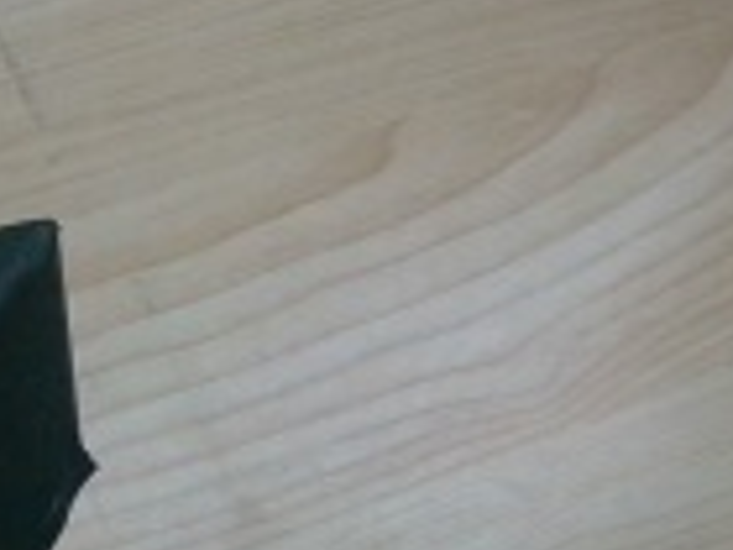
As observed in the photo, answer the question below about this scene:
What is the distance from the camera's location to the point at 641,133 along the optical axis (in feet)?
0.841

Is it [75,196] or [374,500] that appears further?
[75,196]

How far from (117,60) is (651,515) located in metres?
0.158

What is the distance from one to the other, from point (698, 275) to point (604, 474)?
0.176ft

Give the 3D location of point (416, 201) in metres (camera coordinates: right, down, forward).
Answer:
(0.011, -0.015, 0.239)

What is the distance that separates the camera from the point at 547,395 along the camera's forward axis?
20.7cm

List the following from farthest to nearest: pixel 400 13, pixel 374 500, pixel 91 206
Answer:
pixel 400 13 > pixel 91 206 > pixel 374 500

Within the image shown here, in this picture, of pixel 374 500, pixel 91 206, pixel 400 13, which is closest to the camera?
pixel 374 500

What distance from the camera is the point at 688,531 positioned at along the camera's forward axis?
0.190 m

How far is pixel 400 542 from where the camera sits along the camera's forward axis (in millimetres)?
186

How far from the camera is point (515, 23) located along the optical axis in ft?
0.922

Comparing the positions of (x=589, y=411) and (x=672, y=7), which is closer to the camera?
(x=589, y=411)

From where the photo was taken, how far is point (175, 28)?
0.901 feet

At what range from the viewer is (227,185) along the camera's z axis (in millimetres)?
239

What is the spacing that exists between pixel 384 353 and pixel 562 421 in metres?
0.035

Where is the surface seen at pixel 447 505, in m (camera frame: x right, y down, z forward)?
(0.014, 0.039, 0.191)

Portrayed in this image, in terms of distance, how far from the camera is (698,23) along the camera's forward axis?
28.4 centimetres

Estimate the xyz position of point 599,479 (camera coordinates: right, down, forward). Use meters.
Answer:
(0.041, 0.036, 0.196)

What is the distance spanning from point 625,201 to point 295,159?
2.79 inches

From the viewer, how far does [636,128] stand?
0.844 ft

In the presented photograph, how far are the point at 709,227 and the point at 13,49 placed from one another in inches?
6.36

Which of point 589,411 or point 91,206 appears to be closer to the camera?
point 589,411

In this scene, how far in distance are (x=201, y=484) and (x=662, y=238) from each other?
0.353 feet
